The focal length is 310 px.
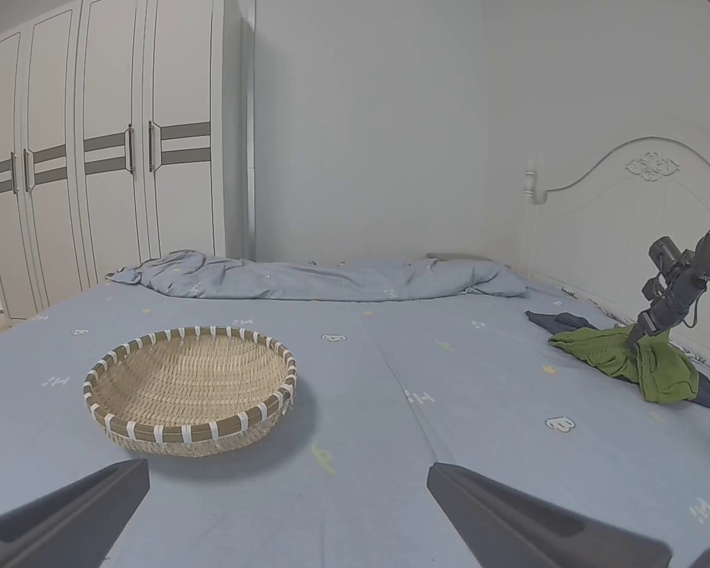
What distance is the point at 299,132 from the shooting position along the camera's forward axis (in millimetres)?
1771

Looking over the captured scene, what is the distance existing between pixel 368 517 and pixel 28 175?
2.061 m

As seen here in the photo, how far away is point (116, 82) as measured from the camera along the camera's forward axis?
1044 millimetres

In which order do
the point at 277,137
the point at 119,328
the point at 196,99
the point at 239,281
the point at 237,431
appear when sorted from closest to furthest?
the point at 237,431 → the point at 119,328 → the point at 239,281 → the point at 196,99 → the point at 277,137

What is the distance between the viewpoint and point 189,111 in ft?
3.848

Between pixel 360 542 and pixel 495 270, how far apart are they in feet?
3.800

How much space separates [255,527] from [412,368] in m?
0.392

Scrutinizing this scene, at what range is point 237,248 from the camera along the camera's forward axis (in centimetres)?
163.0

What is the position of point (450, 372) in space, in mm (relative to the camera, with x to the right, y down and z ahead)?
(177, 157, 548)

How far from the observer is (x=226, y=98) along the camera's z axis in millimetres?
1273

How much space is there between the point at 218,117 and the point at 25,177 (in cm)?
114.4

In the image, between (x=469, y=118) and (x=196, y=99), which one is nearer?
(x=196, y=99)

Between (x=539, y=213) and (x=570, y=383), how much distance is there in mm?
1178

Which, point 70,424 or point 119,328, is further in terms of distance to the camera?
point 119,328

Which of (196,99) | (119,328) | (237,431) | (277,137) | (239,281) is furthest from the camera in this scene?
(277,137)

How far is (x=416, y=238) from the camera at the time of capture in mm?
2061

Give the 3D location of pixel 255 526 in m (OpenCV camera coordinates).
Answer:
(-0.081, 0.220, 0.219)

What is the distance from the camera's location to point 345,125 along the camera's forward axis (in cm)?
181.2

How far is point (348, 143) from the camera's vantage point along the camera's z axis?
1.843 m

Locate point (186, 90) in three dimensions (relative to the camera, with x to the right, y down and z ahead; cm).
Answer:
(-71.8, -91.2, 114.3)

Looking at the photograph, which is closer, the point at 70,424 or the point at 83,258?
the point at 70,424

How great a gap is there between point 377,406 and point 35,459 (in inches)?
18.45

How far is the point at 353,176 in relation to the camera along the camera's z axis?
189.8cm
